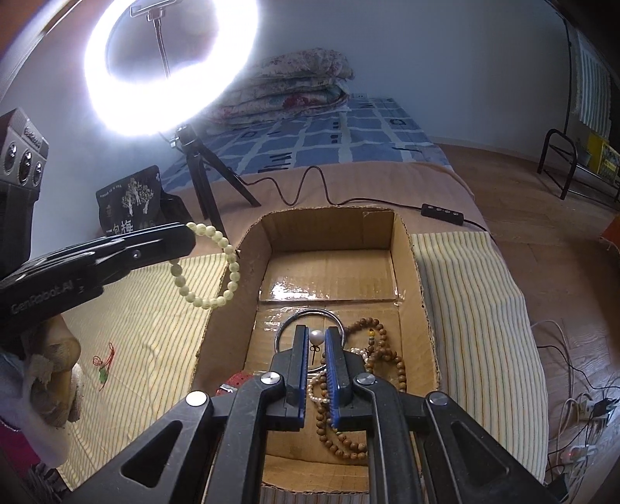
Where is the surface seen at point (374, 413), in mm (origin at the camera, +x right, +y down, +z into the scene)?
(19, 45, 62)

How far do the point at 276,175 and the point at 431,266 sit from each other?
38.3 cm

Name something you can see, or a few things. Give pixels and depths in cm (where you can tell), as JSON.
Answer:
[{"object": "pearl earring", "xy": [316, 337], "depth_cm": 22.8}, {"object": "brown wooden bead necklace", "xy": [388, 356]}, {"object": "pale pearl strand", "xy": [318, 388]}, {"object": "bed", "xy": [349, 128], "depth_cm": 70.4}, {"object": "yellow striped cloth", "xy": [465, 279], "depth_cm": 24.3}, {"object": "black tripod", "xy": [202, 182], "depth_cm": 31.4}]

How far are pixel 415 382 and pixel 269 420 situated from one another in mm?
141

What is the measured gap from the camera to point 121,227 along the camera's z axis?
37.8cm

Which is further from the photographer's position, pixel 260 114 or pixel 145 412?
pixel 260 114

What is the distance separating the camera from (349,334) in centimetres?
22.7

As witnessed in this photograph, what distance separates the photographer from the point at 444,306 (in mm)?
228

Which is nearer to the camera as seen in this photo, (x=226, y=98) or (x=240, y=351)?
(x=240, y=351)

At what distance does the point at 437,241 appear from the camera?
11.36 inches

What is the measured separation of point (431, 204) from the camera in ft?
1.159

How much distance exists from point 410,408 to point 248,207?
428 mm

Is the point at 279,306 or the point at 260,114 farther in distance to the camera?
the point at 260,114

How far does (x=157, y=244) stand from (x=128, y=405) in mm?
256

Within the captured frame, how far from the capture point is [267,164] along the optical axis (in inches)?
22.82

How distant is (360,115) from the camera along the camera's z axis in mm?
828

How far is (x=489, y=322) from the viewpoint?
0.203m

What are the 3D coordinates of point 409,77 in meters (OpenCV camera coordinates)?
(0.597, -1.168, 1.011)
